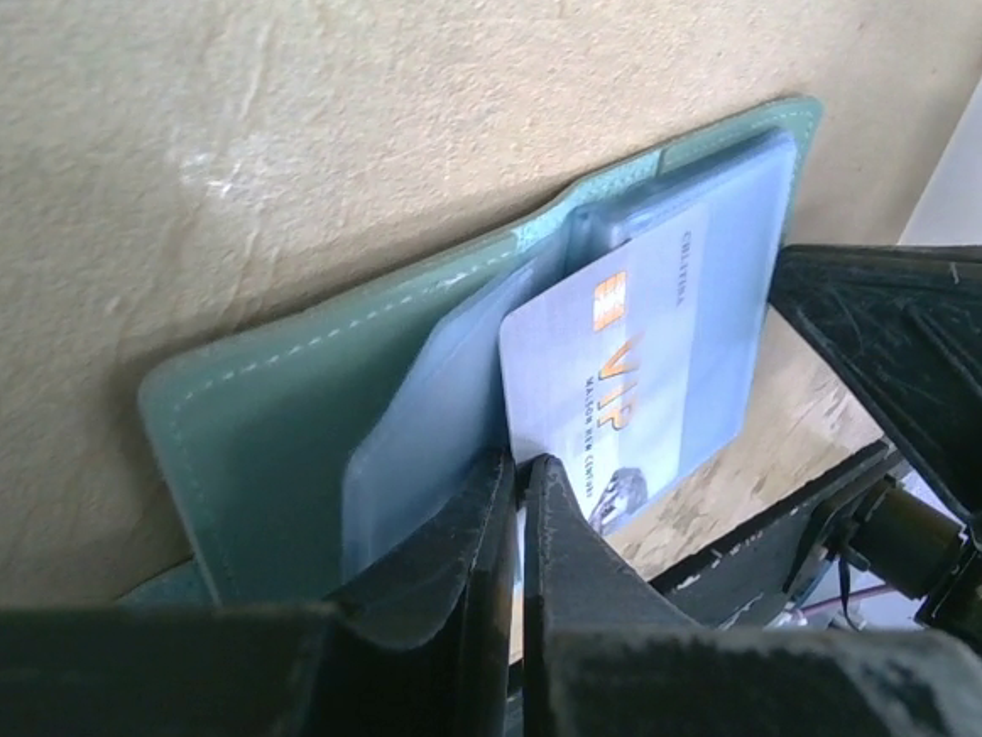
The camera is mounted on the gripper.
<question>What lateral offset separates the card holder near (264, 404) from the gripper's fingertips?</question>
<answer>34mm to the left.</answer>
